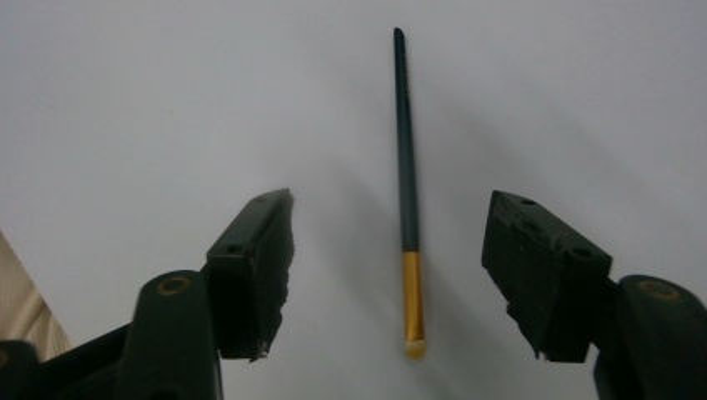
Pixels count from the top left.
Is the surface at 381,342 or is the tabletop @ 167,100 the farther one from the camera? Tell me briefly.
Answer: The farther one is the tabletop @ 167,100.
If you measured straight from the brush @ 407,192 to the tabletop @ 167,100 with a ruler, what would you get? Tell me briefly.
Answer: Close to 12.9cm.
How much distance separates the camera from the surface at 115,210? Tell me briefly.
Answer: That's 17.5cm.
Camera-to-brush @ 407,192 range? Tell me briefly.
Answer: Roughly 16.3cm.
